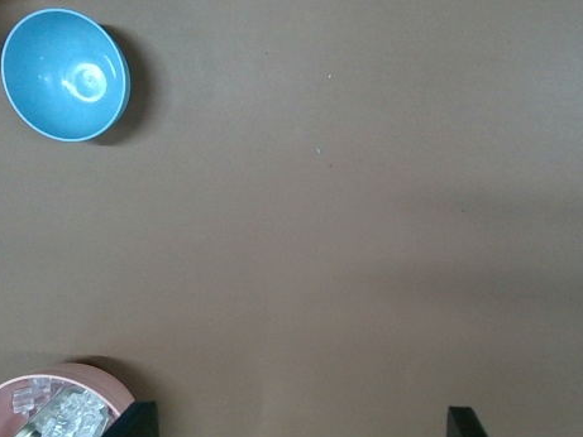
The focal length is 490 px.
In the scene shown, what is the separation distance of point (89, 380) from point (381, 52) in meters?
0.52

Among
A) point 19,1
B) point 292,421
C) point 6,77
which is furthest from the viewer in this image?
point 292,421

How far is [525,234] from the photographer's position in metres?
0.58

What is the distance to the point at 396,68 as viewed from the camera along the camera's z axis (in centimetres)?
56.6

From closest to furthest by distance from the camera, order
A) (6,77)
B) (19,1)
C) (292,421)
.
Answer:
1. (6,77)
2. (19,1)
3. (292,421)

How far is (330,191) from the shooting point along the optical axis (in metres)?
0.60

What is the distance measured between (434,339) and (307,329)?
0.17 meters

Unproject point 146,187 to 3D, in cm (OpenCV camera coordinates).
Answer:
(-17.7, -3.7, 62.1)

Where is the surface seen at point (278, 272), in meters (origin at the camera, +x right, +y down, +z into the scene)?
(-0.015, 0.069, 0.624)

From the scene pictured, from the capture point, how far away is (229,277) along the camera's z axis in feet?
2.07

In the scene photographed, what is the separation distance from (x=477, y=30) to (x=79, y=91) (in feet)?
1.51

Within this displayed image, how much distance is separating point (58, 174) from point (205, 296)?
232 millimetres

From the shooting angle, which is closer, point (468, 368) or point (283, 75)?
point (283, 75)

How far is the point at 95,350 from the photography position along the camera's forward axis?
67.0 centimetres

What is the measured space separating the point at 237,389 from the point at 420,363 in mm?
250

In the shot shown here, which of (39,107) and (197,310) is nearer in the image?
(39,107)

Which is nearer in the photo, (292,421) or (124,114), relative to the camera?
(124,114)

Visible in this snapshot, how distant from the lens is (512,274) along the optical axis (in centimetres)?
59.4

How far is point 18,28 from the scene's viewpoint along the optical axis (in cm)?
54.5

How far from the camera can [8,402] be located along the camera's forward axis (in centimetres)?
63.7

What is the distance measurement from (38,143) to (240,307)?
31.7 cm

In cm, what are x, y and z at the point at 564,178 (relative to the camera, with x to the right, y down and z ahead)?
(33.0, -4.9, 56.7)

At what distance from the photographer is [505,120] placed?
56.3 cm
